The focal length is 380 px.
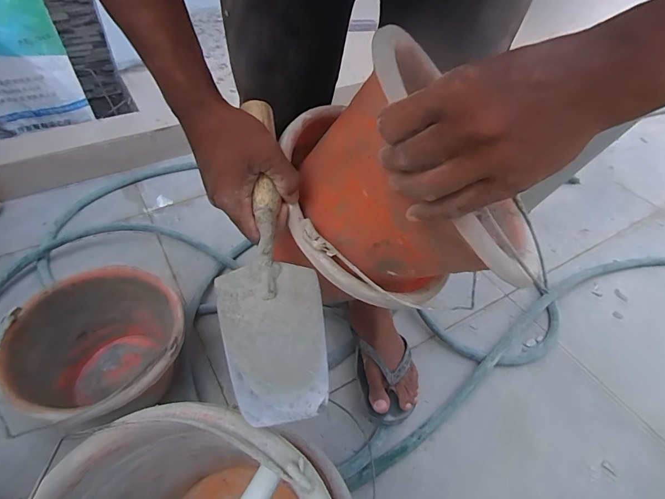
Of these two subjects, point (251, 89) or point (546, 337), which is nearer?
point (251, 89)

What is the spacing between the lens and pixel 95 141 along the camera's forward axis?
0.946 metres

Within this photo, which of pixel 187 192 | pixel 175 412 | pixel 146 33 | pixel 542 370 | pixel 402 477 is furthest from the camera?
pixel 187 192

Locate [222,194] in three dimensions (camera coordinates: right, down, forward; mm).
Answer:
(-93, -46, 310)

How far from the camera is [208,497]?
443mm

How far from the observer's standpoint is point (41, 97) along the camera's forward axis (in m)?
0.872

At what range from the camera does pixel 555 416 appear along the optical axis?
0.648 meters

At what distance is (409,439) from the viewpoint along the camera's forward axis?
0.595 meters

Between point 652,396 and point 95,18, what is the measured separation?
5.101 feet

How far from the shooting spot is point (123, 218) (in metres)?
0.853

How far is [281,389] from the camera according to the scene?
30.0 cm

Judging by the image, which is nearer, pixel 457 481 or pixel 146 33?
pixel 146 33

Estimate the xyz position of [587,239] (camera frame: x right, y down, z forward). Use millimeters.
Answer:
(594, -24, 939)

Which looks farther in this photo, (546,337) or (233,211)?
(546,337)

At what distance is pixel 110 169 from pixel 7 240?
0.272 m

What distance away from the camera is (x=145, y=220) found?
2.796ft

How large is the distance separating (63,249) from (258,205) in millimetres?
682

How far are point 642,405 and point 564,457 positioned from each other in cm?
17.7

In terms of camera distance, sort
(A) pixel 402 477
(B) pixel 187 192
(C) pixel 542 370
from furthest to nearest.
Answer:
(B) pixel 187 192
(C) pixel 542 370
(A) pixel 402 477

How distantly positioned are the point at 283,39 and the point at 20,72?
0.802 m

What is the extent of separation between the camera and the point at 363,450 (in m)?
0.578

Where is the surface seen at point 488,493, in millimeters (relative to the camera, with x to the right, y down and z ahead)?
(226, 357, 575)

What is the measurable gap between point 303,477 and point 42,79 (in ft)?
3.444
